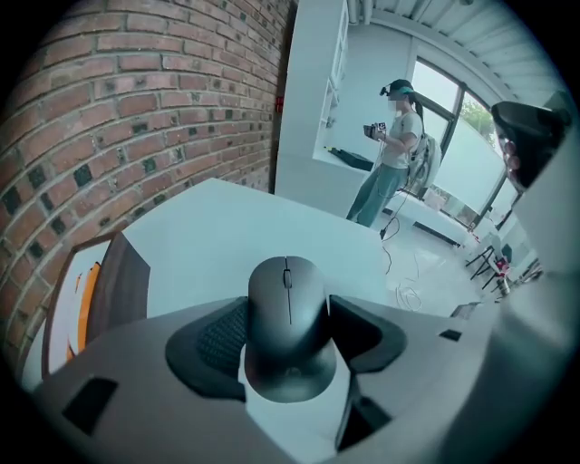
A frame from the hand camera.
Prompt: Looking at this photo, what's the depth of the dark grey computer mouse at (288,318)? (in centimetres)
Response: approx. 7.5 cm

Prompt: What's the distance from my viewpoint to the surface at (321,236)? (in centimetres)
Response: approx. 30.1 cm

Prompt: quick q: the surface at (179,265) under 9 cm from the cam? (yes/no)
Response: no

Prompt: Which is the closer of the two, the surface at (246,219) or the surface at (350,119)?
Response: the surface at (246,219)

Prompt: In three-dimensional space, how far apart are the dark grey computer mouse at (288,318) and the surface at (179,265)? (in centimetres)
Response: approx. 23.2 cm

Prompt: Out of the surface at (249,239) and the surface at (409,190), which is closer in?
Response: the surface at (249,239)

